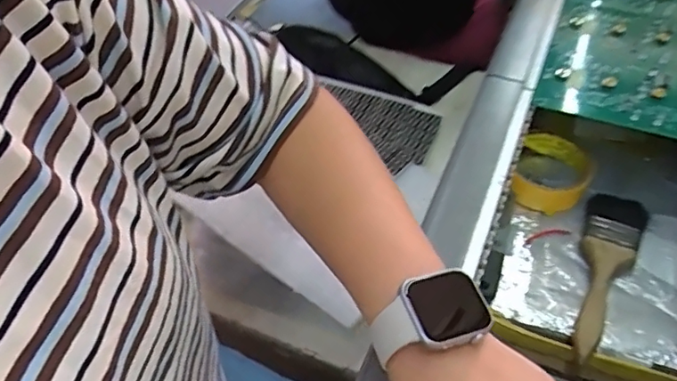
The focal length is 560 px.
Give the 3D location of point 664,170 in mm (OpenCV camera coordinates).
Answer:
(334, -21, 563)

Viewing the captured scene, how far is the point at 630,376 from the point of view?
425 mm

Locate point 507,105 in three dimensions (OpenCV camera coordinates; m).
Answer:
(0.147, -0.074, 0.483)

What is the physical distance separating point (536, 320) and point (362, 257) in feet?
0.702

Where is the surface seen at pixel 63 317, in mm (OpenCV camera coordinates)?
(-113, 53, 234)

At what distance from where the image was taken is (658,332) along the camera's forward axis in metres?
0.445

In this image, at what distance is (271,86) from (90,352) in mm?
184

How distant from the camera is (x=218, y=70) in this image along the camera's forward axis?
0.323 m

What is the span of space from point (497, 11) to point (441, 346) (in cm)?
69.6

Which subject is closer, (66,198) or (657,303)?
(66,198)

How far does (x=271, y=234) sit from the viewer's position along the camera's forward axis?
52.8cm

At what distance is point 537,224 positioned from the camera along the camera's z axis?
526 mm

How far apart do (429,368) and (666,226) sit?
0.376 metres

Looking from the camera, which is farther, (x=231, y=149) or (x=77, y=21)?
(x=231, y=149)

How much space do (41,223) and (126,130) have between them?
0.262 feet

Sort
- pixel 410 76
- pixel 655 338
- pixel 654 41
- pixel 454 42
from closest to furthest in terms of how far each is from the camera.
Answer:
pixel 655 338 → pixel 654 41 → pixel 410 76 → pixel 454 42

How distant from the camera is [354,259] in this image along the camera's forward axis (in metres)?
0.329

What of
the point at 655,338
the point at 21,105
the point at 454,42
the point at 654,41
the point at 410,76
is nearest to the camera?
the point at 21,105

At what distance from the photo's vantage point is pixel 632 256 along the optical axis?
48.2 cm

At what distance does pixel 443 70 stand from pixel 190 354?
2.365 ft

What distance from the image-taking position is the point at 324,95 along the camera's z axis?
1.237 ft

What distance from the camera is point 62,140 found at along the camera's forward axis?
251 mm

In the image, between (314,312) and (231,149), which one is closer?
(231,149)
